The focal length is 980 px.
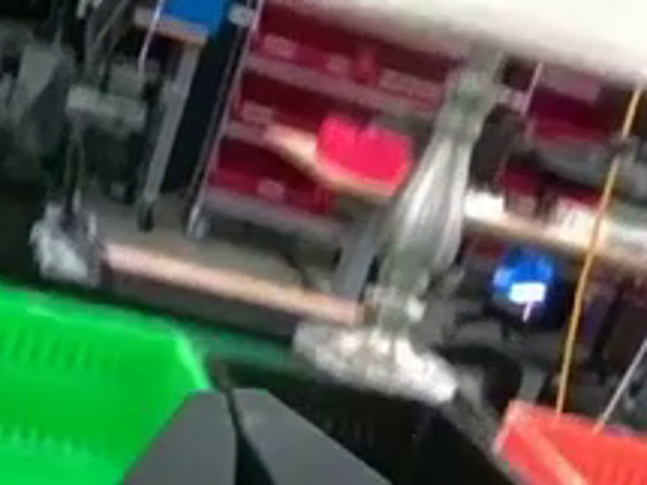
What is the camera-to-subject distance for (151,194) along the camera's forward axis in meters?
4.617

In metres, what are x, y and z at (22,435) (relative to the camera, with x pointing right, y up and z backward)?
(-0.116, -0.074, -0.361)

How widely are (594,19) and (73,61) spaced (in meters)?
0.297

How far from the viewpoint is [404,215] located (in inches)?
27.49

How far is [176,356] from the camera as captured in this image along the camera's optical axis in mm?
365

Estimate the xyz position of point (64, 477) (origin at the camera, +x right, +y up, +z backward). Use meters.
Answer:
(-0.098, -0.089, -0.358)

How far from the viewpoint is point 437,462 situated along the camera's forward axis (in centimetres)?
41.5

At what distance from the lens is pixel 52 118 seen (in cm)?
53.1

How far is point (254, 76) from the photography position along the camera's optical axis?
4.427 meters

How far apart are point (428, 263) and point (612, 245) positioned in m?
2.282

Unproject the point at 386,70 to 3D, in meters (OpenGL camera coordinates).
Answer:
(0.253, 0.764, -4.528)

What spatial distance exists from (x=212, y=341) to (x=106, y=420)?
376 millimetres

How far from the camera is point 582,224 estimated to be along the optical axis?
3.038 meters

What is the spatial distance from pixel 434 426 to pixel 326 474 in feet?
1.119

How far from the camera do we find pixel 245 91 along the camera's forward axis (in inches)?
174.69

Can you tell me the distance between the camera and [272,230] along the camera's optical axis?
4.889 metres

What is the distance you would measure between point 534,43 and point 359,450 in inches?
11.34
